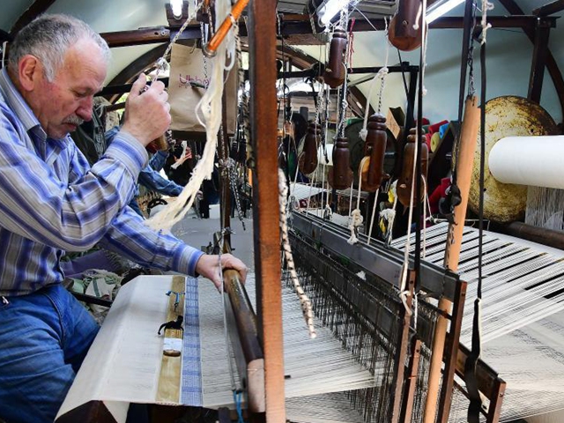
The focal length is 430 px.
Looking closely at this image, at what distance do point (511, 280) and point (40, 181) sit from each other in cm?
159

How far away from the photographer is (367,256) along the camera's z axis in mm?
1214

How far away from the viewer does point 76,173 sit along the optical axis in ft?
4.93

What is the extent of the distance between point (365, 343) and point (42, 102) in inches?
42.0

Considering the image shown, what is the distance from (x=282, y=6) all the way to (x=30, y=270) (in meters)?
1.46

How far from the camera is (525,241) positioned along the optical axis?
6.63ft

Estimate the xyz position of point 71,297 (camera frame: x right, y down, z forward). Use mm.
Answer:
(-724, 296, 1478)

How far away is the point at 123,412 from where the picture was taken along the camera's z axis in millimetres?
900

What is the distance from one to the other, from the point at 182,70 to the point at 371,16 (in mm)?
1225

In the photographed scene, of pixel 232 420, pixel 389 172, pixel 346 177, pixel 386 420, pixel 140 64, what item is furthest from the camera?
pixel 140 64

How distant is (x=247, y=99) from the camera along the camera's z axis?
1.00m

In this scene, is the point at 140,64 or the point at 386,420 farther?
the point at 140,64

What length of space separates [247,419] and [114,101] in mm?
7085

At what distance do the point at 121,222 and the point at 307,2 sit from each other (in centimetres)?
115

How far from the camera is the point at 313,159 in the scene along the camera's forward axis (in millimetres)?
2050

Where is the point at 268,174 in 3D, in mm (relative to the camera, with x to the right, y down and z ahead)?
(-21, -54, 644)

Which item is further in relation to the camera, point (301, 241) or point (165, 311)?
point (301, 241)

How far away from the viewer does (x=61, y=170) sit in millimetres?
1366

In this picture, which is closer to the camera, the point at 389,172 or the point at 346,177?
the point at 346,177

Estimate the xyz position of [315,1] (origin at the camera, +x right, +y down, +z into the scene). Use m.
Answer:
(0.13, -0.80, 1.65)

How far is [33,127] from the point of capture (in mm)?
1143

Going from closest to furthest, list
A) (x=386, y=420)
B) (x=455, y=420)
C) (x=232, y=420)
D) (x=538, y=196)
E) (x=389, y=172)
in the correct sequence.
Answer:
(x=232, y=420), (x=386, y=420), (x=455, y=420), (x=538, y=196), (x=389, y=172)

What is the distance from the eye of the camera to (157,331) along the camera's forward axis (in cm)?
122
